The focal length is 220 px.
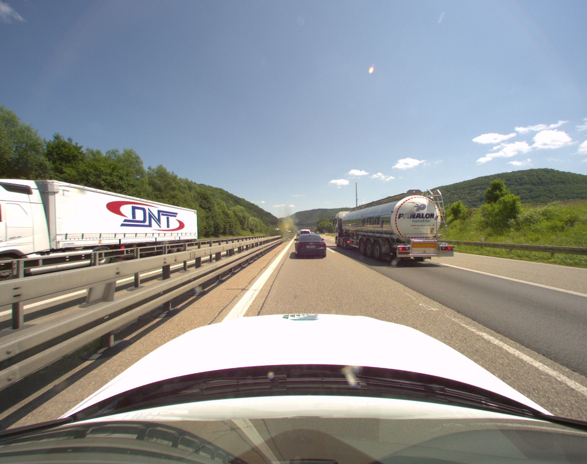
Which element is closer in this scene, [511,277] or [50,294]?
[50,294]

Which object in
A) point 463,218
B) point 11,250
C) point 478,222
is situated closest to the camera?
point 11,250

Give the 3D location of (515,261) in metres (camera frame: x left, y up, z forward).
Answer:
(-10.61, -1.47, 10.70)

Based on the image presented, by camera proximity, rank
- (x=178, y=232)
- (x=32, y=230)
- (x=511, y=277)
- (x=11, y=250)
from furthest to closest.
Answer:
(x=178, y=232)
(x=32, y=230)
(x=511, y=277)
(x=11, y=250)

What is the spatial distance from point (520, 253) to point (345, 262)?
964 centimetres

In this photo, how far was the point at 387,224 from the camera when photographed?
1044cm

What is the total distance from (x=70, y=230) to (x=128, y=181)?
24.3 m

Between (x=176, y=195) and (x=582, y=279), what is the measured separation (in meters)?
53.7

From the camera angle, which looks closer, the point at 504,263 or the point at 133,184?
the point at 504,263

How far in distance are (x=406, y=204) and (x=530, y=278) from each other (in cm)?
445

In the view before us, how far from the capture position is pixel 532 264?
9497mm

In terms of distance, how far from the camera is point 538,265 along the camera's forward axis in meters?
9.40

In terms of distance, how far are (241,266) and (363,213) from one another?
8.66 m

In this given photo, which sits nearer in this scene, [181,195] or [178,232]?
[178,232]

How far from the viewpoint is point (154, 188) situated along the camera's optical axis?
46701 millimetres

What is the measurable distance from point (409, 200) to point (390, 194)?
8.93ft

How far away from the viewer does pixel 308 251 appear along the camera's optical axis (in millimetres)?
12104

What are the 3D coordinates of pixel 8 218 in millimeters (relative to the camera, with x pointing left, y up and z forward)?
(12382, 502, 9419)

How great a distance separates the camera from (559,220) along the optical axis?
47.5ft

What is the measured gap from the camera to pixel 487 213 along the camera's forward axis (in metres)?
21.1

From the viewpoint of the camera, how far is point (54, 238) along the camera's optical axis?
9601mm

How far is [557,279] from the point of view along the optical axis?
21.6ft

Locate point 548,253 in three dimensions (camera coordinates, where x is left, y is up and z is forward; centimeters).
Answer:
(-1226, -111, 1075)
